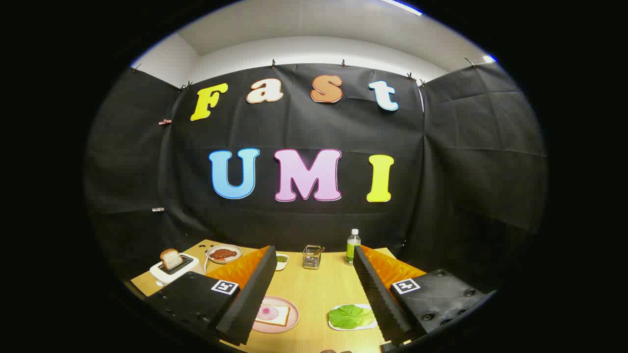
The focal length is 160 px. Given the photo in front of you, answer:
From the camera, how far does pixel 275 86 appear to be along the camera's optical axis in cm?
83.0

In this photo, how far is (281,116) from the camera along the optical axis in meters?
0.84

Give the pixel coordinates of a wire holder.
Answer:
(312, 257)

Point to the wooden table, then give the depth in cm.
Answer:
[319,289], 48.5 cm

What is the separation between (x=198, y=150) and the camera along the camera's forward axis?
32.72 inches

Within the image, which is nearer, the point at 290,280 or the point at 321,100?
the point at 290,280

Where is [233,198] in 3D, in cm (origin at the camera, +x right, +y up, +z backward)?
(-50.3, -10.3, -85.6)

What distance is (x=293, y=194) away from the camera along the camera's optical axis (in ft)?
2.84

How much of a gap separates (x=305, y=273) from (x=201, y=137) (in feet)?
3.65

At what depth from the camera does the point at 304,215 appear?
874 millimetres

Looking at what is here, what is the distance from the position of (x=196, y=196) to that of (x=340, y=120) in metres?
1.09

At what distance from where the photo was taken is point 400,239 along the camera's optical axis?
938mm

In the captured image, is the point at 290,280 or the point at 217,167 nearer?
the point at 290,280

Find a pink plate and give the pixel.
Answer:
(293, 311)

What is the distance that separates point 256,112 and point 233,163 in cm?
37.9

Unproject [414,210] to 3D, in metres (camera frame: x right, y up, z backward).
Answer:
(0.647, -0.214, -0.943)

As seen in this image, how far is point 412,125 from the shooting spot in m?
0.89

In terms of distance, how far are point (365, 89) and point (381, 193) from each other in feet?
2.57

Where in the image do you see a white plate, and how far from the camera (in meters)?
[223,254], 0.669 meters

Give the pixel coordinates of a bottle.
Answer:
(351, 246)

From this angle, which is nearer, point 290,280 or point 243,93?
point 290,280

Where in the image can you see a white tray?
(333,326)

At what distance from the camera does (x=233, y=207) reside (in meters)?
0.86
